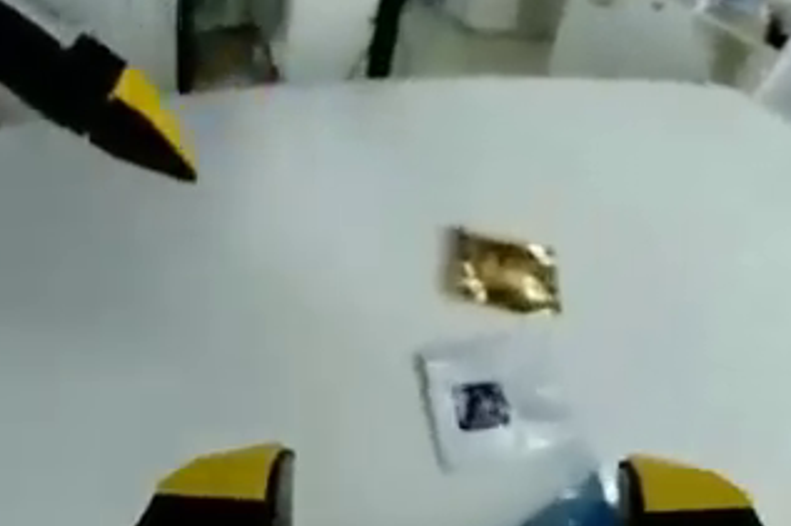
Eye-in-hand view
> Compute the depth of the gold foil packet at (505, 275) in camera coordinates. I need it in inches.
About 11.2 inches.
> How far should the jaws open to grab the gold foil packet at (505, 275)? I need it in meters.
About 0.062 meters.
